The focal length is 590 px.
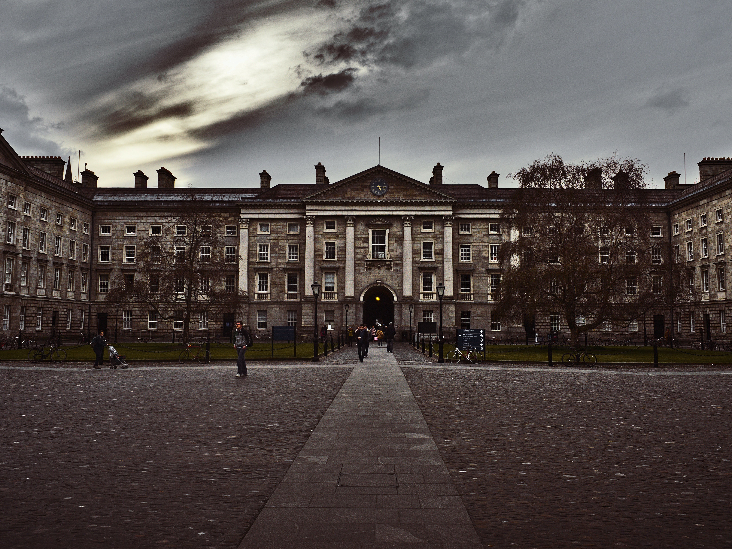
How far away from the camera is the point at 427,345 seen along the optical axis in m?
47.2

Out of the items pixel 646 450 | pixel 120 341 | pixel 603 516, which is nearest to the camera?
pixel 603 516

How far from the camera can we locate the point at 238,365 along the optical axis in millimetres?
19175

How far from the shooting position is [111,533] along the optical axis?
4.75 m

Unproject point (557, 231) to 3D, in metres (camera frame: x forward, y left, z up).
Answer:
(38.65, -12.66, 2.82)

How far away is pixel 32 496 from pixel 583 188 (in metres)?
38.1

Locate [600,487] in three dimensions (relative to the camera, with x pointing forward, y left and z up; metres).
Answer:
(6.13, -2.45, -2.23)

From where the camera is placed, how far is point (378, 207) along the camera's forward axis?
5930cm

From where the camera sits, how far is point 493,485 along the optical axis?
20.2ft

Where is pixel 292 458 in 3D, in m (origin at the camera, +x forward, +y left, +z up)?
(7.37, 0.92, -2.30)

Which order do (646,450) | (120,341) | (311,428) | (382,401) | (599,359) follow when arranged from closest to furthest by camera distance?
(646,450) < (311,428) < (382,401) < (599,359) < (120,341)

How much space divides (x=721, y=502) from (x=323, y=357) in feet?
83.2

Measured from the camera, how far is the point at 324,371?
21.5m

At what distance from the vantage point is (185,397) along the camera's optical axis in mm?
13777

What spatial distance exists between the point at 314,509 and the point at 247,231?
56.8m

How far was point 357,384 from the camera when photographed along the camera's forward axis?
1599 cm

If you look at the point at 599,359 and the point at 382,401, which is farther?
the point at 599,359

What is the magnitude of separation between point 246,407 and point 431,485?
22.1 ft

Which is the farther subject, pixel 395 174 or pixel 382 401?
pixel 395 174

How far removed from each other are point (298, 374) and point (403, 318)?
38.6 metres

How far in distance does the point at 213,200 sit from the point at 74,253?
14350mm

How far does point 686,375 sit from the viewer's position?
20908 millimetres

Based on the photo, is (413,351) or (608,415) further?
(413,351)
